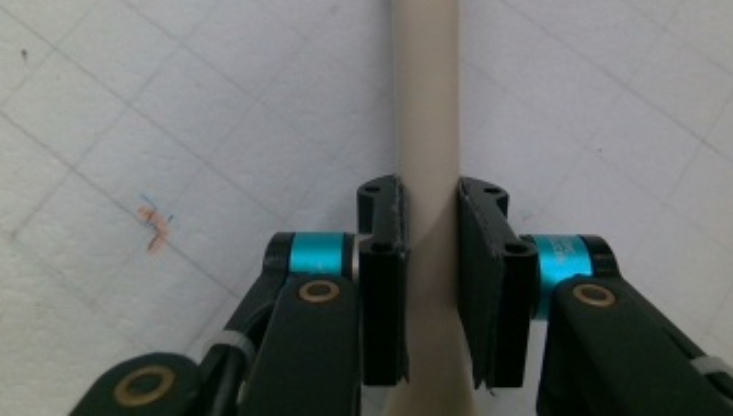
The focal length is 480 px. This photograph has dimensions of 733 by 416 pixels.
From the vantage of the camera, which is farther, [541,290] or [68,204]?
[68,204]

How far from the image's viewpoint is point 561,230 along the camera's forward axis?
11.3cm

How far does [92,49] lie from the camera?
0.118m

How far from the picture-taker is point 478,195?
0.089m

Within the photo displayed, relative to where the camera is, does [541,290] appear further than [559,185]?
No

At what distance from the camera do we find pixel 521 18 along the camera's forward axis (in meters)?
0.121

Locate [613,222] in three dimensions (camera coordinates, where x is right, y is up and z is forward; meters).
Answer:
(0.061, -0.003, 0.114)

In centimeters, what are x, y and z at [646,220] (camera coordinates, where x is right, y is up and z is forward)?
(6.9, -0.3, 11.4)

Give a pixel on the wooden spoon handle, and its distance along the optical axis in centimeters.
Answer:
(423, 64), 9.2 centimeters

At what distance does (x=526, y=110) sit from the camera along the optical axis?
0.117m

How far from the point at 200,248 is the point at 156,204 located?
15 mm

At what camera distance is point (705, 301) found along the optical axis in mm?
112

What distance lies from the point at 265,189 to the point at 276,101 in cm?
2.2

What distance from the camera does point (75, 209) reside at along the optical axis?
112 millimetres

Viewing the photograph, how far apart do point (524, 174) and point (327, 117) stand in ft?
0.165

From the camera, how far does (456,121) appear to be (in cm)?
9.5

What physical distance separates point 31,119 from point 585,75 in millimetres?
137
